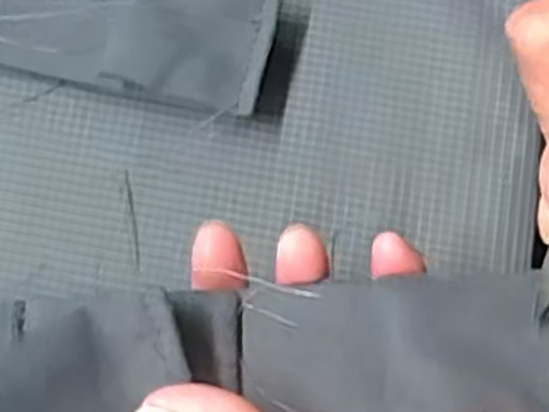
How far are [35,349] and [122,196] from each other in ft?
0.298

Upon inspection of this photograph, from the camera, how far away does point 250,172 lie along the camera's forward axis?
0.953ft

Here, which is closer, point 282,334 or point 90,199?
point 282,334

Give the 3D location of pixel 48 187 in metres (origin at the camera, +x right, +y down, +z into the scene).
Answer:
(-0.076, -0.006, 0.296)

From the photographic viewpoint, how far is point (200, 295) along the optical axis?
0.235 metres

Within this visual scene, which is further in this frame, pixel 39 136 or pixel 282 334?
pixel 39 136

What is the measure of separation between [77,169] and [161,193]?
0.100 feet

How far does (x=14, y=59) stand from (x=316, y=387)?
15.2 cm

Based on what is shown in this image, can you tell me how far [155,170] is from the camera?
0.291 metres

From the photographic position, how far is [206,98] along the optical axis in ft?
0.916

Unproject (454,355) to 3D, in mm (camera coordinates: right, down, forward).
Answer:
(45, 37, 218)

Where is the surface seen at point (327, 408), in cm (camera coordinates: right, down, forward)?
(1.4, 5.2, 22.7)

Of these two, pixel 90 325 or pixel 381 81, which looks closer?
pixel 90 325

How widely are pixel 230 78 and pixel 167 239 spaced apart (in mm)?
56

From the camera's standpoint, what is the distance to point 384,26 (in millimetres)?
301

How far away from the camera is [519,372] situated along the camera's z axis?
0.721 feet

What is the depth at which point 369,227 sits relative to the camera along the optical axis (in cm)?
28.6

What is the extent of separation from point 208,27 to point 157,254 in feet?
0.246

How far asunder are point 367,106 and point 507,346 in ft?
0.349

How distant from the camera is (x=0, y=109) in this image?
299 mm

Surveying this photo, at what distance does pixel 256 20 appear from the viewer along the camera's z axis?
286 millimetres
